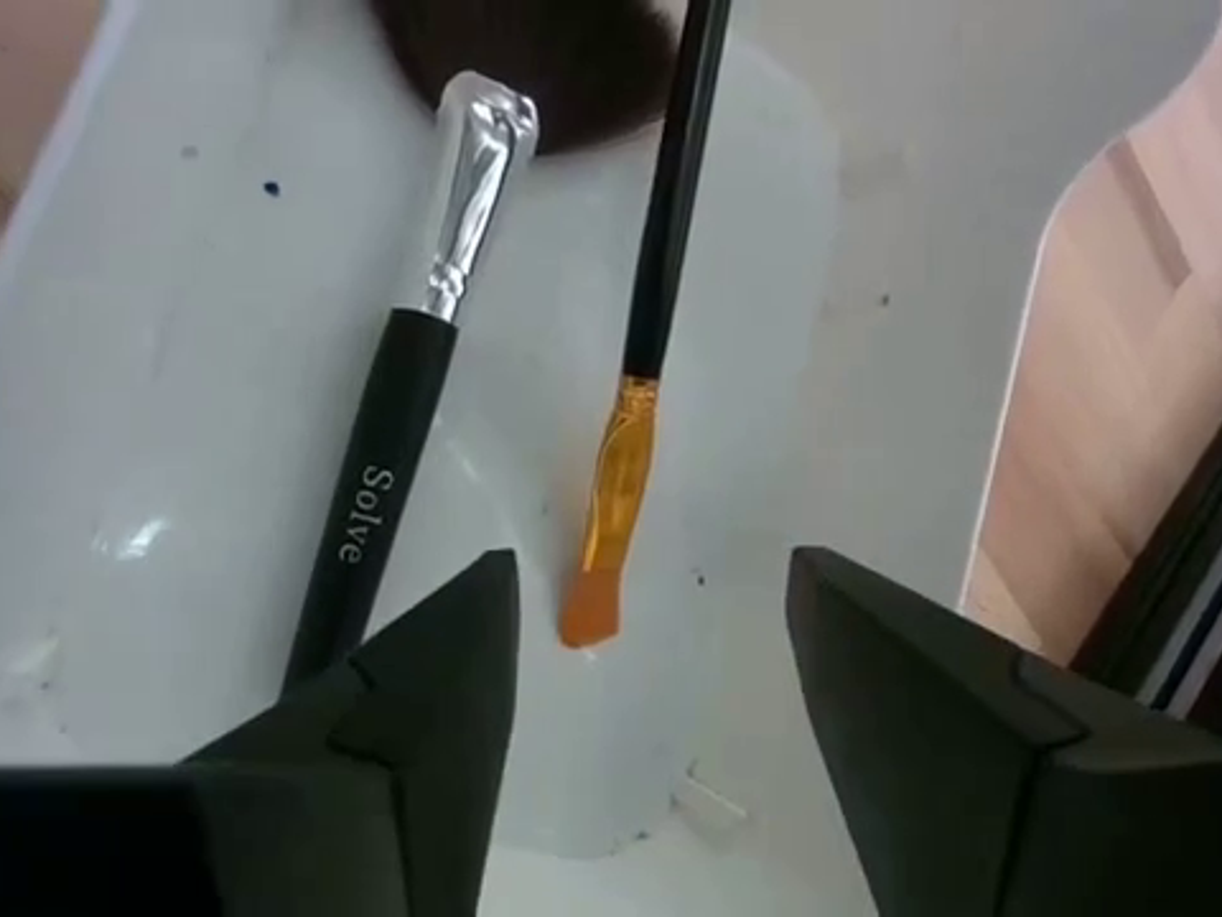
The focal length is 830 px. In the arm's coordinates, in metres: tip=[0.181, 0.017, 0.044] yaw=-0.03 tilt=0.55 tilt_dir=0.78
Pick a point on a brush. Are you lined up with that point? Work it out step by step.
Brush: at (589, 622)
Spot straight below the gripper: (536, 555)
Error right in the picture ≈ 0.011 m
Error up in the picture ≈ -0.014 m
Picture right, in the arm's axes = (cos(yaw), sin(yaw)) = (cos(-0.03), sin(-0.03)) = (1.000, -0.030)
Picture up, in the arm's axes = (-sin(yaw), cos(yaw)) = (0.030, 1.000)
Move = error right × picture right + error up × picture up = 0.011 × (1.000, -0.030) + (-0.014) × (0.030, 1.000) = (0.011, -0.014) m
Goal = tip + move = (0.181, 0.017) + (0.011, -0.014) = (0.192, 0.003) m
Distance to move = √(0.011² + (-0.014)²) = 0.018 m
Lined up (within 0.02 m)? 0.018 < 0.02, so yes
